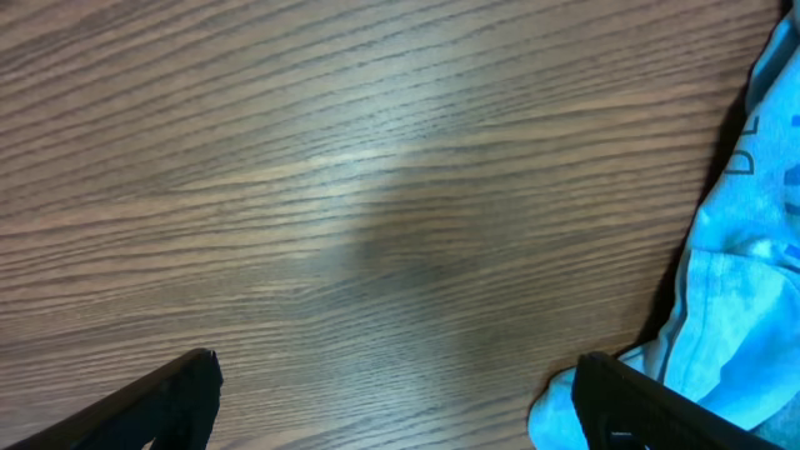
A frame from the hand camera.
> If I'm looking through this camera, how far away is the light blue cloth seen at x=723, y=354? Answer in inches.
Around 8 inches.
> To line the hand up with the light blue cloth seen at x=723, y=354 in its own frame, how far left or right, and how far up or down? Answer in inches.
Right: 7 inches, down: 3 inches.
